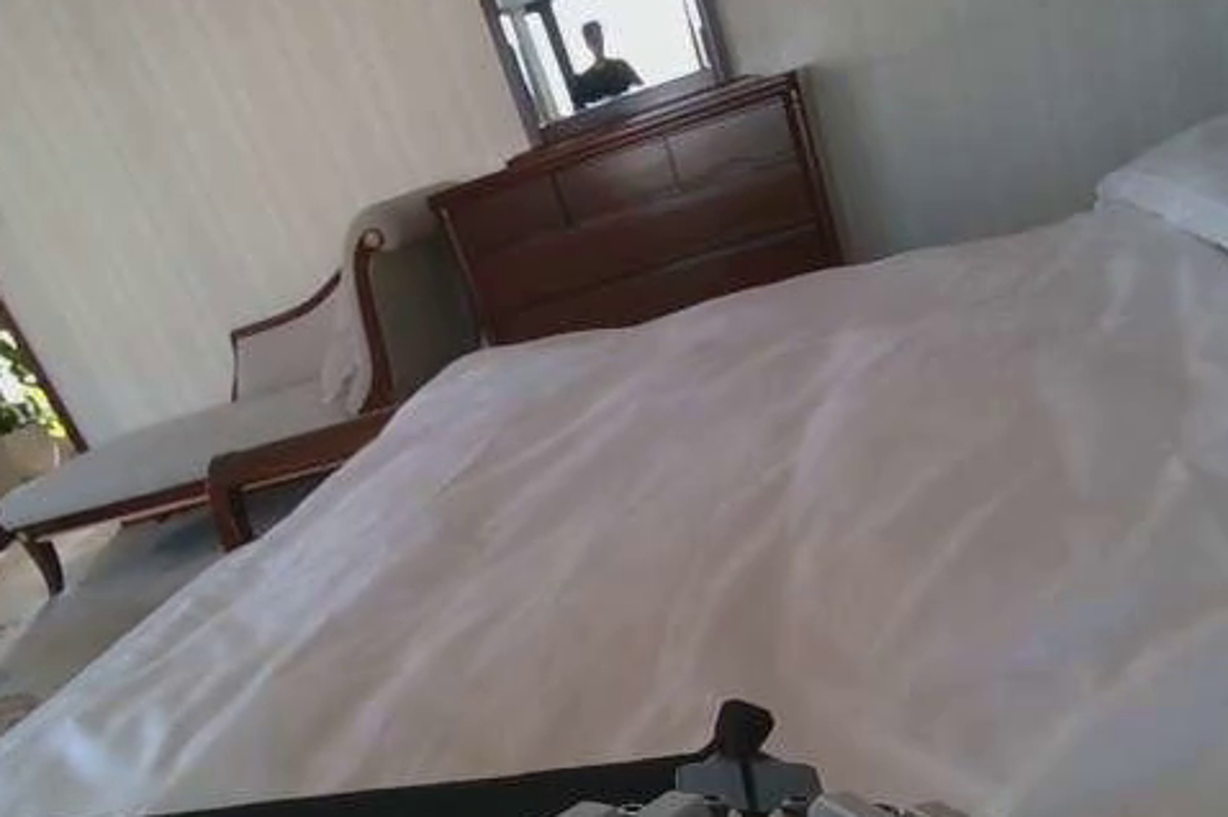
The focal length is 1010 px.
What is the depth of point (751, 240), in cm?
290.9
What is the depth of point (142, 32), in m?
3.378
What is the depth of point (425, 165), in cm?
342.9
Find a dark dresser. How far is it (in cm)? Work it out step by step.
Pixel: (656, 214)
Edge pixels: (462, 267), (817, 163)
Size in pixels = √((817 − 462)² + (267 − 163)²) = 370 px
True size ≈ 110.7 cm
Depth = focal length × true size ÷ size in pixels = 1010 × 110.7 ÷ 370 = 302.2 cm
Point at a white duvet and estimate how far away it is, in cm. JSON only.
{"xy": [1077, 535], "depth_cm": 58.0}
